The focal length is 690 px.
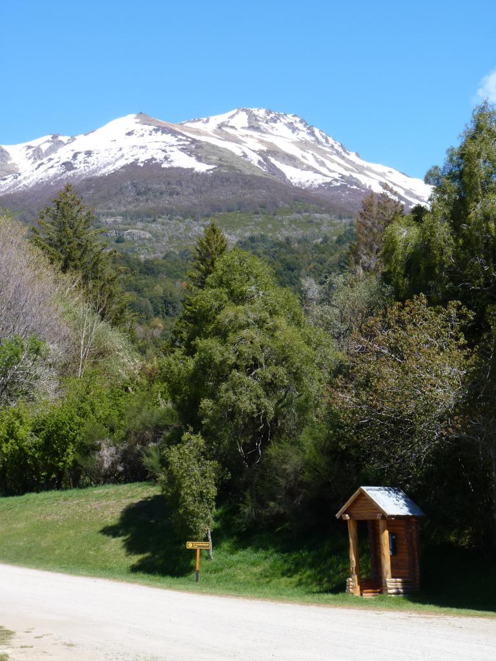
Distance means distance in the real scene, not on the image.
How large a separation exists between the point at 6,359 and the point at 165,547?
1891 centimetres

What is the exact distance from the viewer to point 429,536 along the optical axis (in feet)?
69.1

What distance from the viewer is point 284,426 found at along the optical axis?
27.6 meters

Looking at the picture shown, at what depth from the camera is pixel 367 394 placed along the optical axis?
66.7ft

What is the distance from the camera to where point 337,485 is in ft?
75.6

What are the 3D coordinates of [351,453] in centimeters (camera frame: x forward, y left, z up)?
(2217, -335, -398)

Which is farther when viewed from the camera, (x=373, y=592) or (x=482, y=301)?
(x=482, y=301)

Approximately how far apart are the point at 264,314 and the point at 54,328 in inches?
851

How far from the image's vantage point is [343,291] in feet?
142

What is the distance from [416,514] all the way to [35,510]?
843 inches

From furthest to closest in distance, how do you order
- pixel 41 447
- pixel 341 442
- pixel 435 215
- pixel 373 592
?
1. pixel 41 447
2. pixel 435 215
3. pixel 341 442
4. pixel 373 592

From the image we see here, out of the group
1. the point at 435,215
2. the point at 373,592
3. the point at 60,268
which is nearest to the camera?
the point at 373,592

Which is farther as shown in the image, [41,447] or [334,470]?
[41,447]

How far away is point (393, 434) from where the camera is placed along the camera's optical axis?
20266 mm

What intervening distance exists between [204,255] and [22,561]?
3254cm

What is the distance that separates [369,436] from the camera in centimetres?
2042

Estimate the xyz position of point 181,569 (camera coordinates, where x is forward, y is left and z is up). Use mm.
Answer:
(24859, 2401, -8679)

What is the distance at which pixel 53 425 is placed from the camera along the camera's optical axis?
124 ft

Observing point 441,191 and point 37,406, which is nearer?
point 441,191

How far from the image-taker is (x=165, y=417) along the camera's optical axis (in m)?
34.6

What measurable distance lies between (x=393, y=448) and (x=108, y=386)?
1191 inches

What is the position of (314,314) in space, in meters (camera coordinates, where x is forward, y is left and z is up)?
(43.78, -4.27, 1.05)

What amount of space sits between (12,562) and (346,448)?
1424cm
